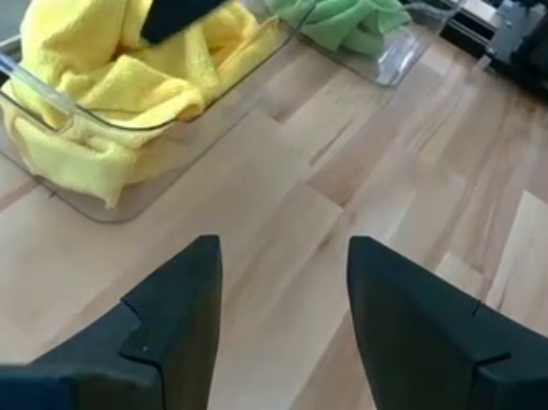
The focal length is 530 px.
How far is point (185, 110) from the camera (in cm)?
31.5
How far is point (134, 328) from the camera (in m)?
0.066
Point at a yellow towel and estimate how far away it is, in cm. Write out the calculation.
Position in the image: (144, 86)
Edges: (23, 23), (194, 118)
Apparent span = sqrt((194 - 23)^2 + (118 - 23)^2) = 196 px
Actual span ≈ 12.4 cm
Depth = focal length * actual span / apparent span = 530 * 12.4 / 196 = 33.5 cm
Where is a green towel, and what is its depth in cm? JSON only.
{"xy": [356, 13], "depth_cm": 54.8}
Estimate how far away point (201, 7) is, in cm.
27.2
